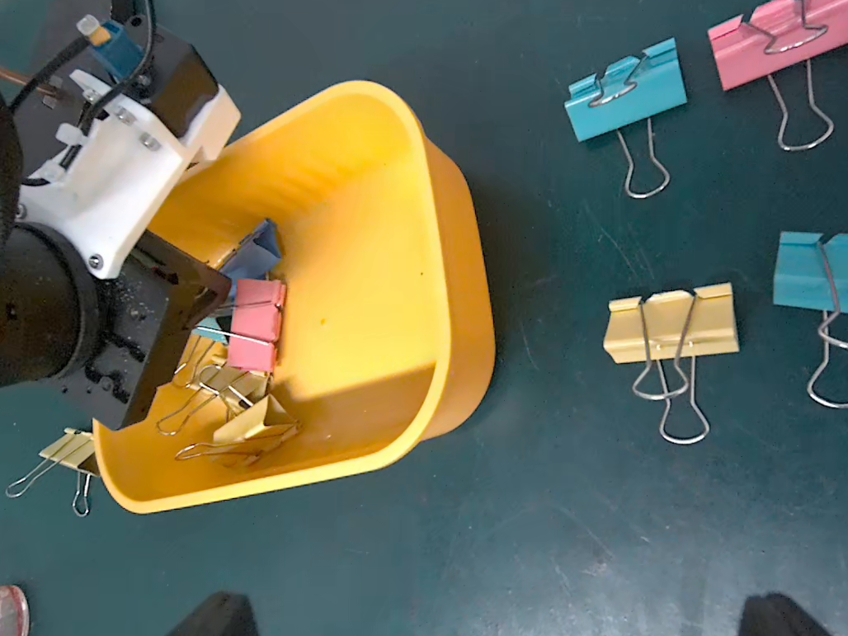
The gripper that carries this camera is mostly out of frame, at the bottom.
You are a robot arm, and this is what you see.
Operator: Robot, is the blue clip @ (x=614, y=99) under 100 millimetres from your finger tips? Answer yes or no.
Robot: no
Operator: Robot, is the pink binder clip @ (x=774, y=26) under 100 millimetres from your finger tips? Answer yes or no.
Robot: no
